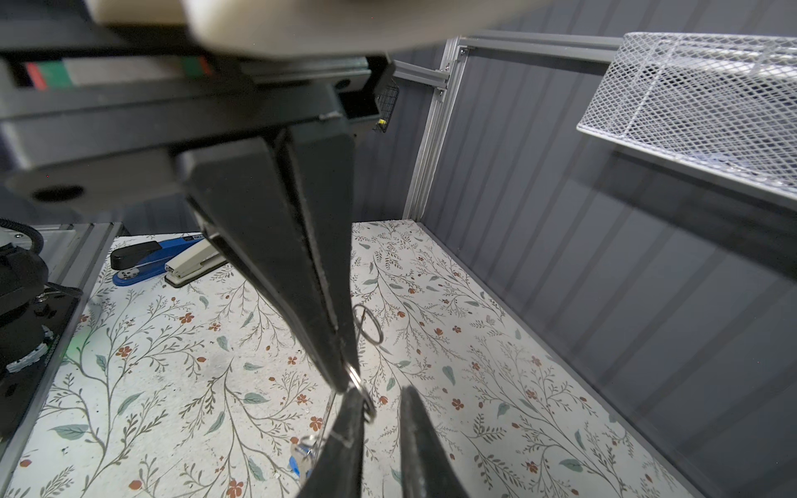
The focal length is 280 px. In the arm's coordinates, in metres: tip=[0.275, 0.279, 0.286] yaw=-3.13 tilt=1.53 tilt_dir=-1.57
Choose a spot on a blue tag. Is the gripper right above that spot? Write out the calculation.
Blue tag: at (299, 461)
Spot straight below the gripper: below the image
Offset right in the image ≈ -0.031 m
Offset up in the image ≈ 0.099 m
Image right, in the arm's axes = (cos(yaw), sin(yaw)) = (cos(-3.13), sin(-3.13)) = (-1.000, -0.012)
Image up, in the arm's axes = (-sin(yaw), cos(yaw)) = (0.012, -1.000)
Move = offset right × image right + offset up × image up = -0.031 × (-1.000, -0.012) + 0.099 × (0.012, -1.000) = (0.032, -0.099) m
Target = tip + move = (0.275, 0.279) + (0.032, -0.099) = (0.307, 0.180) m
Distance to move = √(0.032² + (-0.099)²) = 0.104 m
Lined up (within 0.02 m)? 0.104 ≥ 0.02, so no
